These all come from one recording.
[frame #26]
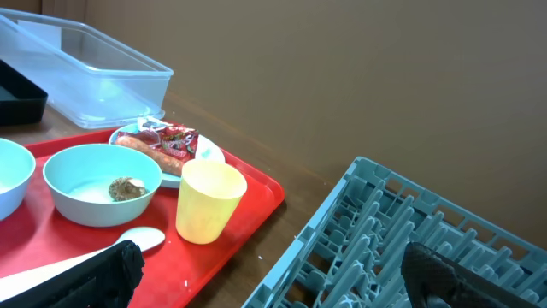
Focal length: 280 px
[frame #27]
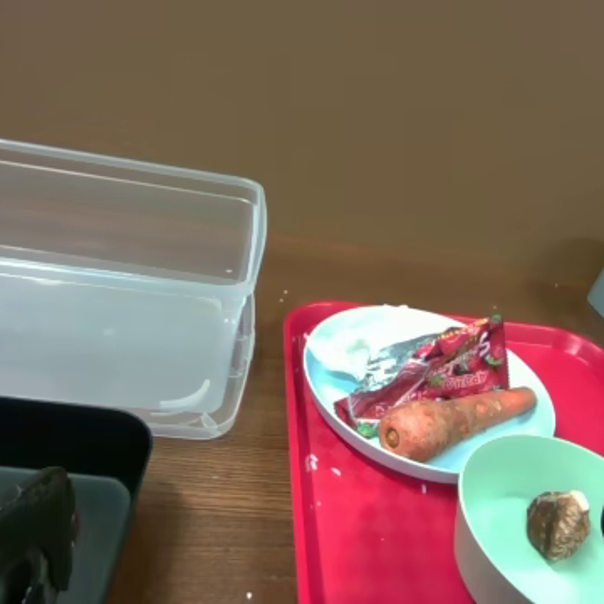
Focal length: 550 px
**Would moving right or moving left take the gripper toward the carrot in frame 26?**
left

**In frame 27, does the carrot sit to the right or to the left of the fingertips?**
right

